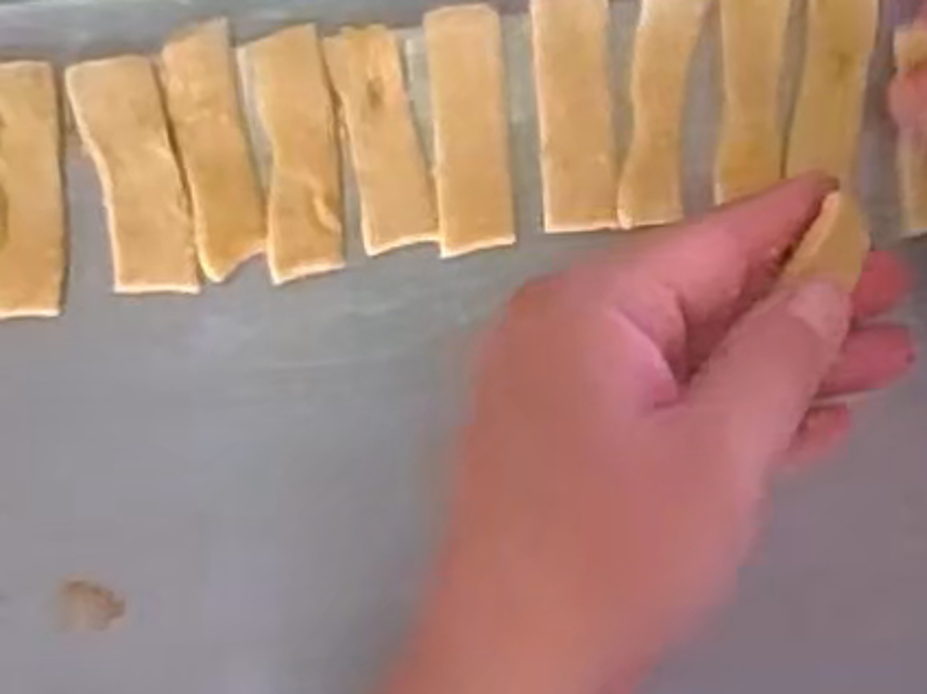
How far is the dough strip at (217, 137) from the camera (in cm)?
35.0
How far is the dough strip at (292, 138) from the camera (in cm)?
35.0
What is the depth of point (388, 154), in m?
0.349
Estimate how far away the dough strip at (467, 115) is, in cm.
35.2
